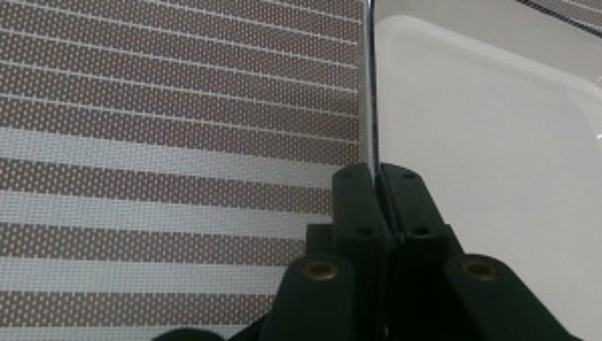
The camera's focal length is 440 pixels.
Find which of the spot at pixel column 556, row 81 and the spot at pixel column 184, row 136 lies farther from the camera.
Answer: The spot at pixel column 556, row 81
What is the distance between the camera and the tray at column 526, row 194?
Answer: 19.0 cm
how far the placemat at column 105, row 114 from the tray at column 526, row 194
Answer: 18.1 cm
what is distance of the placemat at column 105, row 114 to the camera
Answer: 17.4 cm
